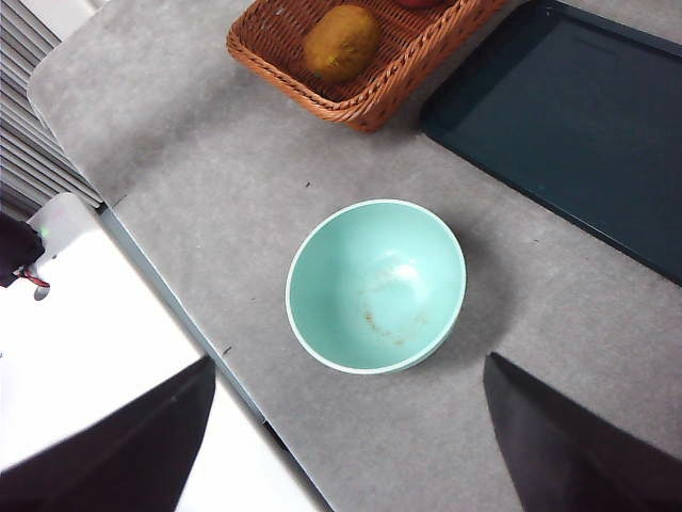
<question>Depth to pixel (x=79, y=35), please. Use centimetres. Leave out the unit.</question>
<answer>65.4</answer>
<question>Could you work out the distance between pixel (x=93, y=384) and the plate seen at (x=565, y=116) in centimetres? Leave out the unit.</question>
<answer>44.0</answer>
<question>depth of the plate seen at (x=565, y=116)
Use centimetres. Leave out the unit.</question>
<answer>36.9</answer>
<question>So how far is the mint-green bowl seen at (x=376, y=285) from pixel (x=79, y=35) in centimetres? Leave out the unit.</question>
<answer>58.2</answer>
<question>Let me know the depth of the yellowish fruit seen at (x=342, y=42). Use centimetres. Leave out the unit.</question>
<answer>41.7</answer>
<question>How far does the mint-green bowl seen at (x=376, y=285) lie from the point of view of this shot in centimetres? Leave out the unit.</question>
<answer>36.2</answer>
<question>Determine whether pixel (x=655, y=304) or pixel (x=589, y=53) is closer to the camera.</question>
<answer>pixel (x=655, y=304)</answer>
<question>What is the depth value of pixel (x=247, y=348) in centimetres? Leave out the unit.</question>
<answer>37.8</answer>
